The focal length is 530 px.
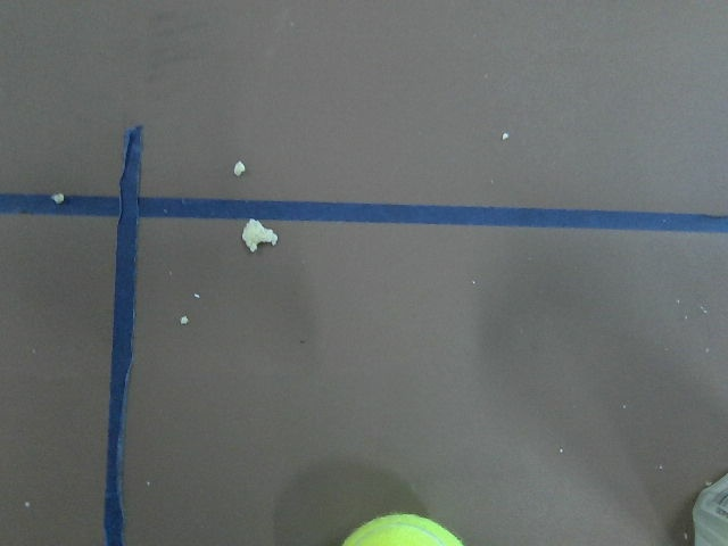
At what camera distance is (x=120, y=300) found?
0.24 meters

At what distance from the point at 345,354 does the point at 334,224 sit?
0.202 ft

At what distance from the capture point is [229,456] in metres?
0.24

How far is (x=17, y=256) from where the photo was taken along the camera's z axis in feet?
0.79

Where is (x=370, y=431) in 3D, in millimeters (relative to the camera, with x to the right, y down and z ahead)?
(3, 73, 248)

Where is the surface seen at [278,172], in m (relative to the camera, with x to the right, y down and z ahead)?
(-0.041, -0.049, 0.251)

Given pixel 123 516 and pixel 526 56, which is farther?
pixel 526 56

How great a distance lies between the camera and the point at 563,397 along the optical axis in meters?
0.26

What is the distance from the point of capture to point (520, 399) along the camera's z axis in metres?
0.25

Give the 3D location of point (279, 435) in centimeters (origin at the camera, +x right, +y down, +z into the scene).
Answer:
(-3.9, 7.4, 24.5)

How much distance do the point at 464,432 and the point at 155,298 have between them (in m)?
0.16

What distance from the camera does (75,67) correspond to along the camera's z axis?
24.7 cm

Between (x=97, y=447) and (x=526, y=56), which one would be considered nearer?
(x=97, y=447)

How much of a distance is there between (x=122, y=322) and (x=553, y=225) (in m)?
0.21

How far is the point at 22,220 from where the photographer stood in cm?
24.2

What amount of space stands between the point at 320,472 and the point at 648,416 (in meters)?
0.16

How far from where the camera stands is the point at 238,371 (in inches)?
9.65

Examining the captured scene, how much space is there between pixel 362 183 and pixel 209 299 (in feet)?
0.30

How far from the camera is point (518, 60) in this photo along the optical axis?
0.26 metres

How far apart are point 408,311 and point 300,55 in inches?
5.26
